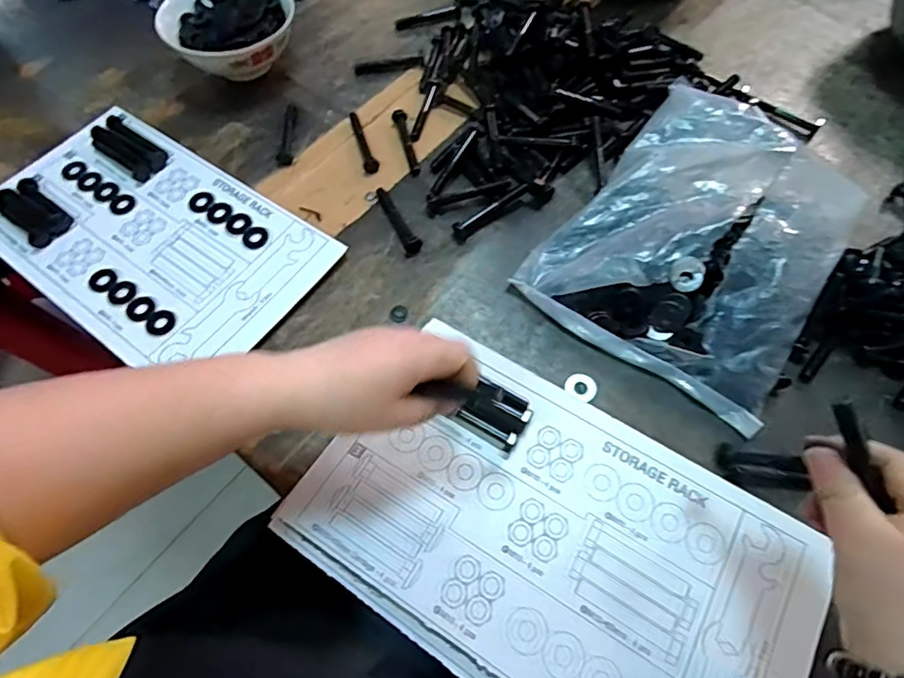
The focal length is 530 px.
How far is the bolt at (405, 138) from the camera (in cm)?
53.1
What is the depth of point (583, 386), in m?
0.414
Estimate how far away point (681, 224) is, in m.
0.408
